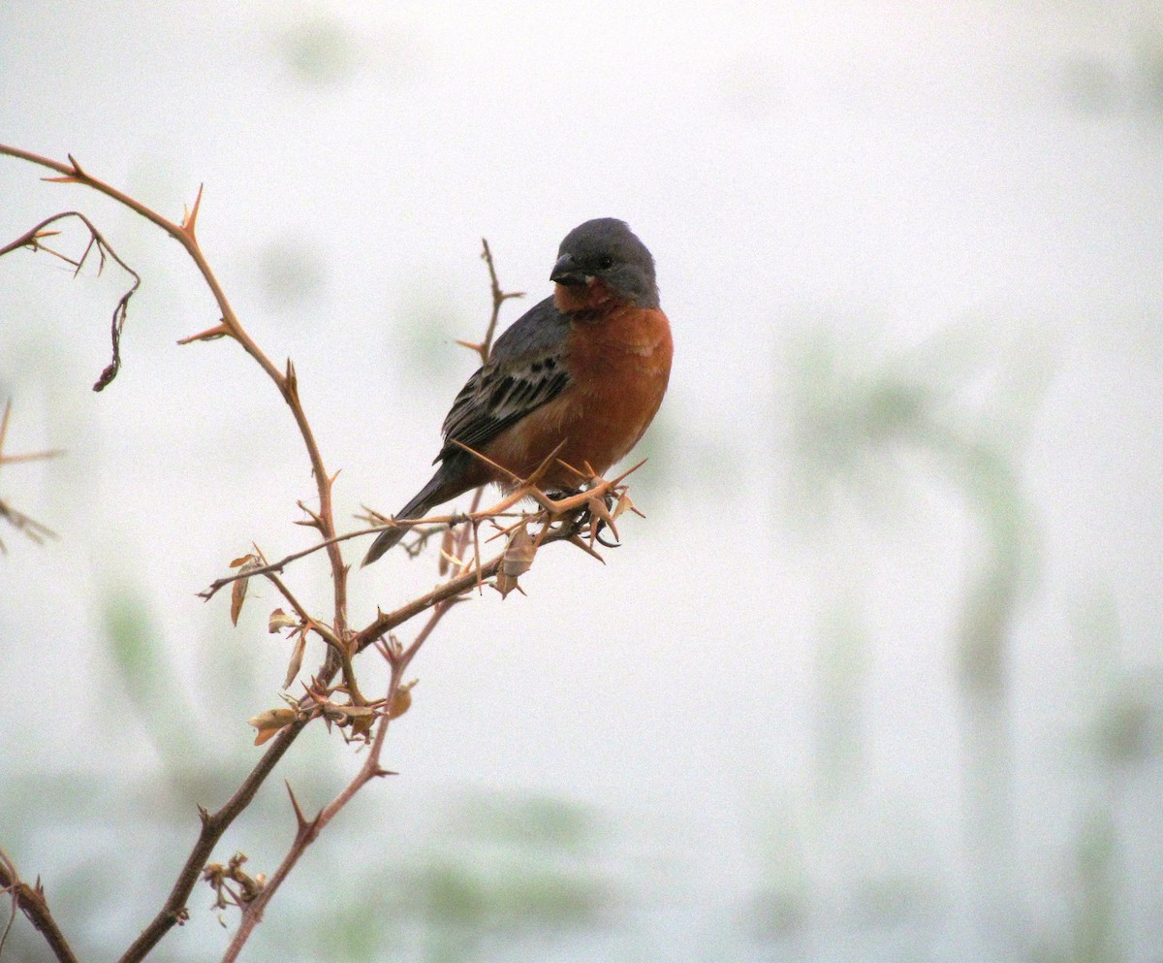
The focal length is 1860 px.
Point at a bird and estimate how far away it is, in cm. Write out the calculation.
Pixel: (558, 378)
Endpoints: (367, 564), (653, 264)
Apparent size = sqrt((653 - 367)^2 + (564 - 264)^2) = 414 px
Physical size: about 9.3 cm
Distance from the camera = focal length * physical size / apparent size = 1860 * 9.3 / 414 = 41.8 cm
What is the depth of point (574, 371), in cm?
41.1
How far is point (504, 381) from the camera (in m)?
0.419
